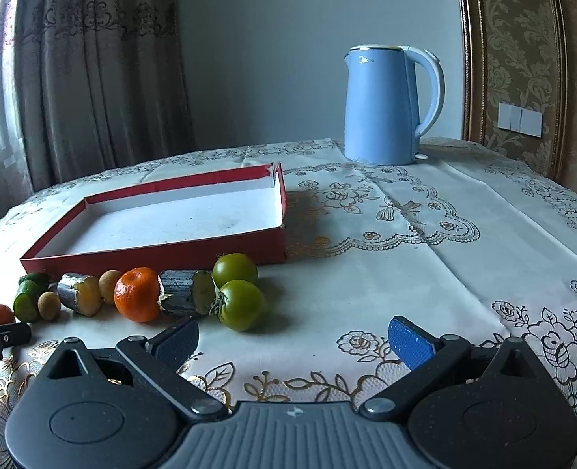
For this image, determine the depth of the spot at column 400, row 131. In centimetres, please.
49.1
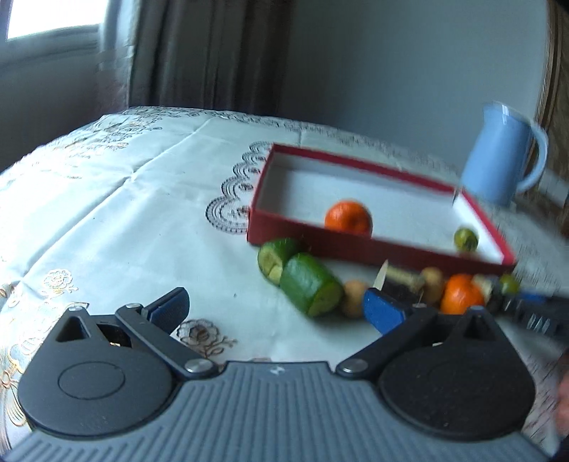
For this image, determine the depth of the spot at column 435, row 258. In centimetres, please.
21.1
